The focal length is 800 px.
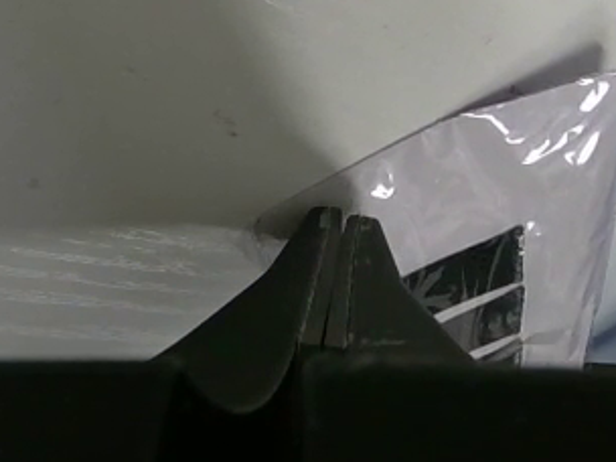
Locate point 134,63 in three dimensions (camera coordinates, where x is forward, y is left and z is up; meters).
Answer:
(0.106, 0.023, 0.022)

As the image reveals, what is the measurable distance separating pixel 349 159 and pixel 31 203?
0.176ft

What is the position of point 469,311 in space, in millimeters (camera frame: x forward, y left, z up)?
(201, -41, -20)

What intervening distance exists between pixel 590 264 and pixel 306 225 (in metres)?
0.114

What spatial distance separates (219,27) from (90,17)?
0.059 feet

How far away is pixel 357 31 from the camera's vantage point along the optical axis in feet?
0.394

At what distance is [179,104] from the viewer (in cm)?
11.5

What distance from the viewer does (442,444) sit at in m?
0.032

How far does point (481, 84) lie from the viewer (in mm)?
143

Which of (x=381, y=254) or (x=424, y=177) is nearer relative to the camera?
(x=381, y=254)

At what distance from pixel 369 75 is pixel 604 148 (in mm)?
78

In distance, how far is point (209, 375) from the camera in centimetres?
7.7

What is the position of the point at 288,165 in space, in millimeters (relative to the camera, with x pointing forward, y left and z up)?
(135, 3, 11)

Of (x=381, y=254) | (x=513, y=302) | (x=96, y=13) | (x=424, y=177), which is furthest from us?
(x=513, y=302)

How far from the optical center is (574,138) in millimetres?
170

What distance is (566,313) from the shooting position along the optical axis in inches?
9.11

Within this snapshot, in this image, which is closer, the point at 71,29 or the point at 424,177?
the point at 71,29

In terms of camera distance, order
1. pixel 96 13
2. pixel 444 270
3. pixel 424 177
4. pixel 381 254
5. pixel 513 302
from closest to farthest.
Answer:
pixel 96 13 < pixel 381 254 < pixel 424 177 < pixel 444 270 < pixel 513 302

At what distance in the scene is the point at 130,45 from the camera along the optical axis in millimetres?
104

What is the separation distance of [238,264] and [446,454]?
0.118 metres

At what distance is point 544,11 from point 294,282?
0.230 feet

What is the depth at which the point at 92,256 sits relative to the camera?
0.130m

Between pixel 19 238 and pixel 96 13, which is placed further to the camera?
pixel 19 238
